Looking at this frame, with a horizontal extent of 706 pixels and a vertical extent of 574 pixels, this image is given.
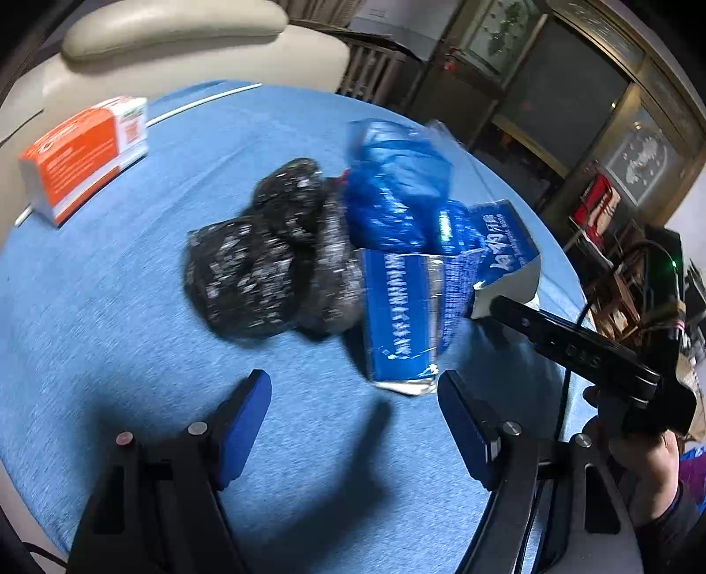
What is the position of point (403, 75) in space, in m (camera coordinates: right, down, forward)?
(0.394, -1.707, 1.497)

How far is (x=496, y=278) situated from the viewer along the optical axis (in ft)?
0.573

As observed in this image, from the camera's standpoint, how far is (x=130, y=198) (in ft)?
0.540

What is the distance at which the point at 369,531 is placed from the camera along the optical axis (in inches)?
3.99

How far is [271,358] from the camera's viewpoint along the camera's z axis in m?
0.140

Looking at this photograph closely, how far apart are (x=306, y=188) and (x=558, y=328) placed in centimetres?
19.1

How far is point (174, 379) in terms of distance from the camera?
0.115 metres

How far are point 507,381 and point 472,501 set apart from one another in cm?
10.0

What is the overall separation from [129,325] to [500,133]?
9.645 ft

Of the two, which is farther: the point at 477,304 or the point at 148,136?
the point at 148,136

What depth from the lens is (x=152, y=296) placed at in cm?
13.3

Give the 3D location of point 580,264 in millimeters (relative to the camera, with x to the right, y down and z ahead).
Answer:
(2332, -378, 2029)

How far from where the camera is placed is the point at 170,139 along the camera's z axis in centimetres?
22.7

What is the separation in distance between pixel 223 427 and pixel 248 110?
1.437ft

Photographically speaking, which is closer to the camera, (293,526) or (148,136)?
(293,526)

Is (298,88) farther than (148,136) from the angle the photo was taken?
Yes

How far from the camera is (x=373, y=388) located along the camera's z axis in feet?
0.491

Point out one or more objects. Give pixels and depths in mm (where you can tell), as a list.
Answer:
- open blue carton (503, 261): 174 mm
- cream sofa (176, 26)
- blue plastic bag (397, 194): 139 mm
- crumpled black bag (264, 274): 134 mm
- round blue table (132, 282): 131 mm
- flattened blue wrapper (397, 318): 144 mm
